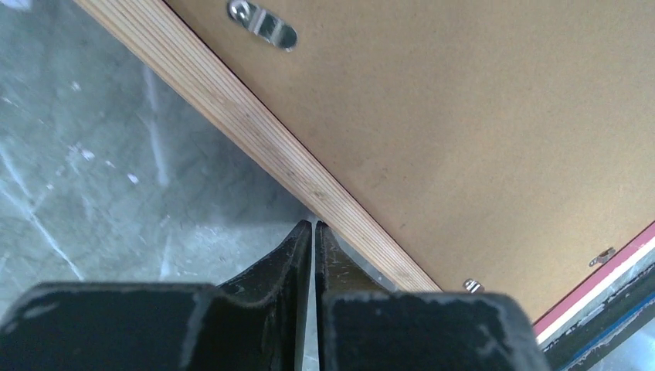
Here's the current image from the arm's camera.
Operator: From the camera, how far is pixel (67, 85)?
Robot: 10.2 centimeters
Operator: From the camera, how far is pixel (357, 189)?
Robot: 15.5 centimeters
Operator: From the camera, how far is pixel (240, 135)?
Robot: 12.2 centimeters
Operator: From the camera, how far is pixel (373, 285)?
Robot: 8.0 centimeters
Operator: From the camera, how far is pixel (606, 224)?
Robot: 23.8 centimeters
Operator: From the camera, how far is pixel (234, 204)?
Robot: 14.0 centimeters
